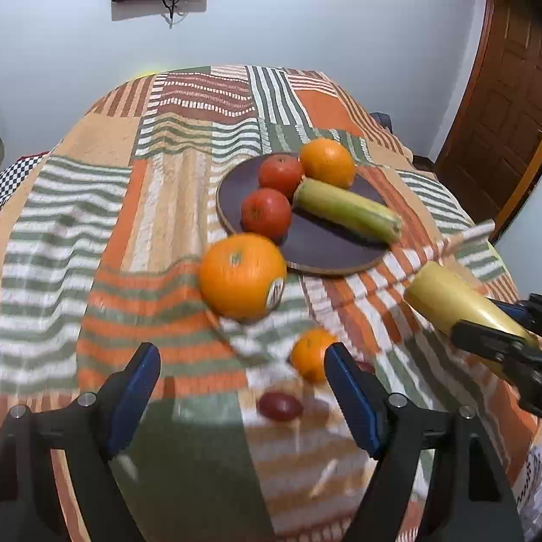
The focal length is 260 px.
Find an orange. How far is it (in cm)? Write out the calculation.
Pixel: (241, 276)
Edge pixels: (232, 318), (251, 233)
Apparent size = sqrt((251 - 232)**2 + (318 - 233)**2) = 87 px
Physical size ~ 6.1 cm
Depth = focal length * physical size / apparent size = 260 * 6.1 / 87 = 18.2 cm
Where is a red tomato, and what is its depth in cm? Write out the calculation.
Pixel: (265, 210)
Edge pixels: (242, 204), (290, 221)
Apparent size = sqrt((290 - 242)**2 + (221 - 204)**2) = 51 px
Physical size ~ 4.5 cm
Depth = focal length * physical size / apparent size = 260 * 4.5 / 51 = 22.9 cm
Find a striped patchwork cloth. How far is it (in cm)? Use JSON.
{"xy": [83, 268], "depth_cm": 20.1}
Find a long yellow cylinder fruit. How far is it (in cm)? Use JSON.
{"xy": [339, 206], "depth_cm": 23.6}
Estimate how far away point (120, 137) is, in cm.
32.9
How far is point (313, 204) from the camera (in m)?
0.250
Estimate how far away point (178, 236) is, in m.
0.236
